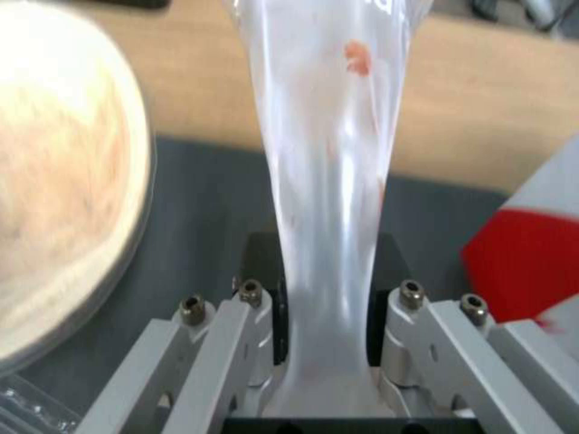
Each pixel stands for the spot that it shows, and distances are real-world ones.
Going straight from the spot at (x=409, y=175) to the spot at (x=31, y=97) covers 29.8 centimetres.
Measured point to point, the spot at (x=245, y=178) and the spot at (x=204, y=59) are 13.4 centimetres apart.
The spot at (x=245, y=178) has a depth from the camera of 24.5 centimetres.
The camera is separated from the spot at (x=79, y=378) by 16.5 centimetres.
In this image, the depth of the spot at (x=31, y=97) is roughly 20.0 centimetres.
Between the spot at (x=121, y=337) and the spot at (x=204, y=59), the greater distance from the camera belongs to the spot at (x=204, y=59).
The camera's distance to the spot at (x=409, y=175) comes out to 26.6 centimetres.
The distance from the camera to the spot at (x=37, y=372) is 16.4 centimetres.
